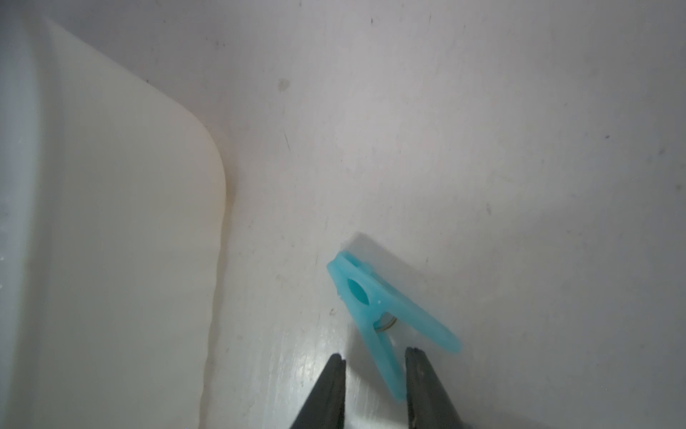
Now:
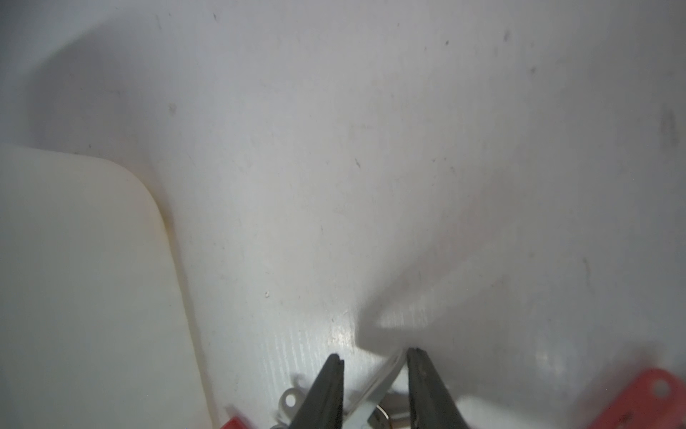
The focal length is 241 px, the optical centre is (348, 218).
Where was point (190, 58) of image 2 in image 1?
[325, 46]
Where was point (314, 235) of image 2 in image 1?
[411, 264]
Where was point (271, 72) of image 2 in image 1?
[414, 93]
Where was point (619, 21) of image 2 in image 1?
out of view
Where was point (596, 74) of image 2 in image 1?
out of view
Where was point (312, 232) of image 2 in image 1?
[409, 259]
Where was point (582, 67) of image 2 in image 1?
out of view
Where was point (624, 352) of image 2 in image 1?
out of view
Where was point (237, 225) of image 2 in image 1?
[319, 226]
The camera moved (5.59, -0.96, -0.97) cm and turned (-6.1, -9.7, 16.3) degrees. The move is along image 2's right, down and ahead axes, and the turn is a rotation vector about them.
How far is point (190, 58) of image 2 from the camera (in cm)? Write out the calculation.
In image 1: (325, 46)
Lens distortion: small, but non-square pixels can throw off triangulation
Depth by eye: about 10.5 cm
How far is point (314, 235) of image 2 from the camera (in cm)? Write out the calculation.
In image 1: (411, 264)
Lens distortion: small
Without the rotation = (411, 264) rotated by (6.1, 9.7, -16.3) degrees = (463, 214)
Parallax in x = 463 - 314 = 149 px
Pixels from centre = 463 - 348 = 115 px
Depth = (focal length * move right - pixels from centre * move ahead) / parallax = (241 * 5.59 - 115 * (-0.97)) / 149 = (1347.19 - (-111.55)) / 149 = 1458.74 / 149 = 9.8 cm
